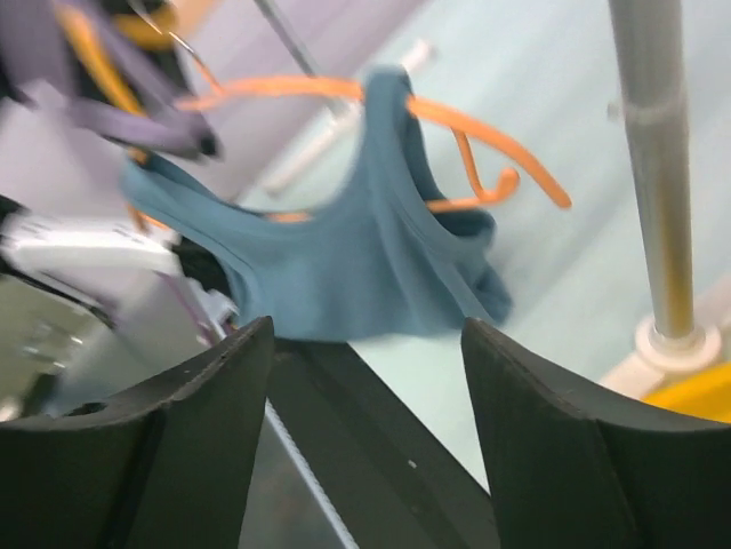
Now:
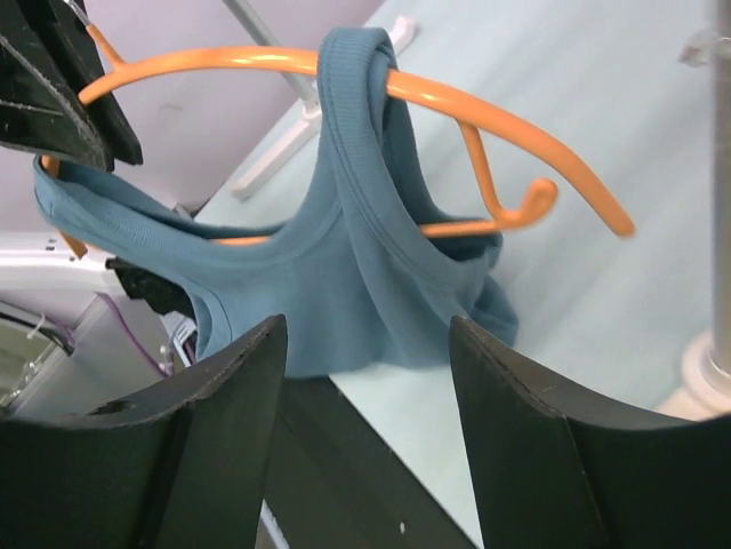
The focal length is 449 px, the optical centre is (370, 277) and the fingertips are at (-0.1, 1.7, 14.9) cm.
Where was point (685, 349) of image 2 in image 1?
[637, 323]
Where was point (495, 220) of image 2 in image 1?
[478, 197]
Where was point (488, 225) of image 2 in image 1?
[473, 201]
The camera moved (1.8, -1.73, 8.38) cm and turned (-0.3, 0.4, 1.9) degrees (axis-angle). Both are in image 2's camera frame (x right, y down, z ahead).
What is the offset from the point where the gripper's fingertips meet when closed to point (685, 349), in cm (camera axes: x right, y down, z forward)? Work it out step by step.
Same point in image 1: (637, 323)
Lens distortion: small
Corrected for the turn = (637, 323) rotated by (0.3, -0.4, -1.9) degrees = (634, 312)
Disparity in x = 634 - 685 = -51 px
Pixels from centre = 634 - 370 = 264 px
Depth = (focal length · move right - pixels from centre · move ahead) / disparity = (449 · 1.8 - 264 · 8.38) / (-51) = (808.2 - 2212.32) / (-51) = -1404.12 / (-51) = 27.5 cm
Right of the camera ≈ 19.6 cm
Down from the camera ≈ 4.5 cm
Offset = (right, down, depth) - fingertips = (19.6, 4.5, 27.5) - (-0.1, 1.7, 14.9) = (19.7, 2.8, 12.6) cm
Would the fingertips close on that exact spot? no
